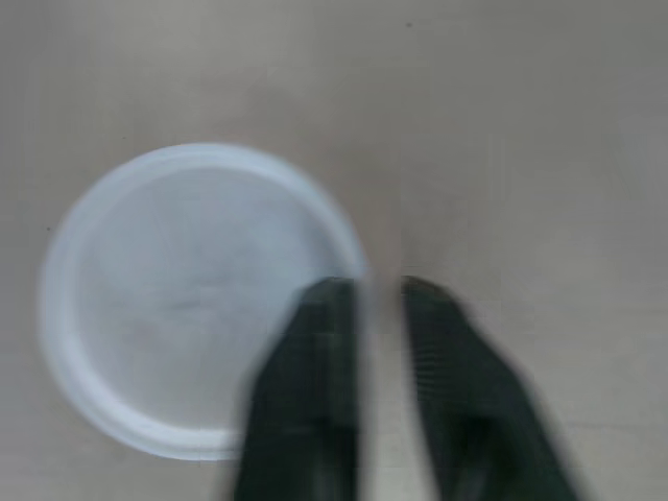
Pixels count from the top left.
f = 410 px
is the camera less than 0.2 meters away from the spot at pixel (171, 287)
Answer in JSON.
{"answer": true}
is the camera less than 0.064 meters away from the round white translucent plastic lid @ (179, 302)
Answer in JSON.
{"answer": false}
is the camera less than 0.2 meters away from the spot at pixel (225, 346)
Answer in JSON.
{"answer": true}
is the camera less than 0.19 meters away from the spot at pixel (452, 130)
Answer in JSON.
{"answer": true}
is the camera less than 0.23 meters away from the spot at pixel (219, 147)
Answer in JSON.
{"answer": true}
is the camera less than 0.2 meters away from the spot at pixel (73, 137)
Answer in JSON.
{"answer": true}
